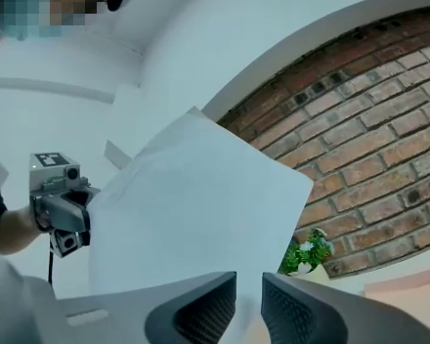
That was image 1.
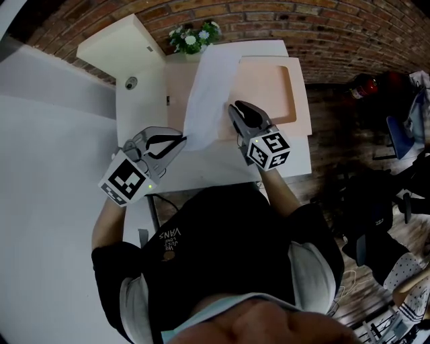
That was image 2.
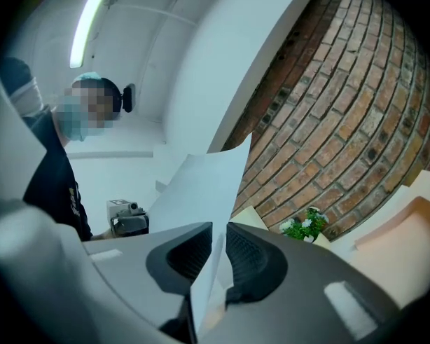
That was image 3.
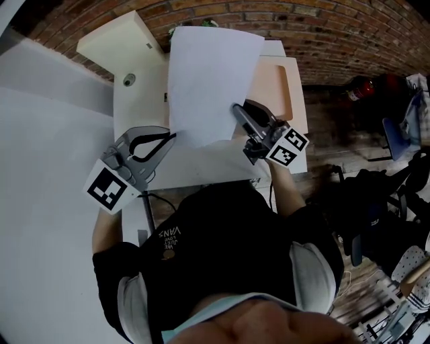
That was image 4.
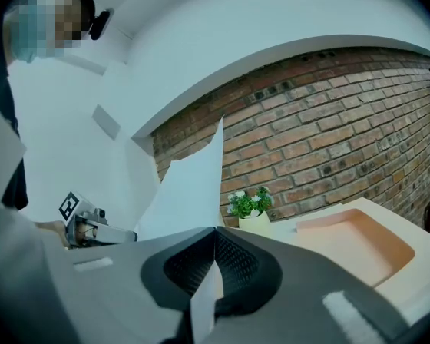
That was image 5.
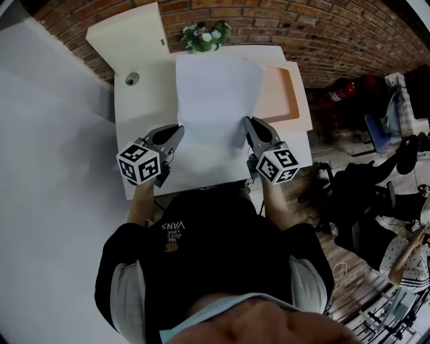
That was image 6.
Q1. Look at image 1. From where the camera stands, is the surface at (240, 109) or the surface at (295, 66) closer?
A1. the surface at (295, 66)

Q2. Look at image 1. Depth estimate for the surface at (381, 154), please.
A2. 23.6 centimetres

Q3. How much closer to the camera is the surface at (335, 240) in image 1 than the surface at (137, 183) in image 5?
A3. 32.9 centimetres

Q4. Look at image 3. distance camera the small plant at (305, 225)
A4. 27.1 centimetres

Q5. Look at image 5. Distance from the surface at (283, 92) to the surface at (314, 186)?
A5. 43.4 centimetres

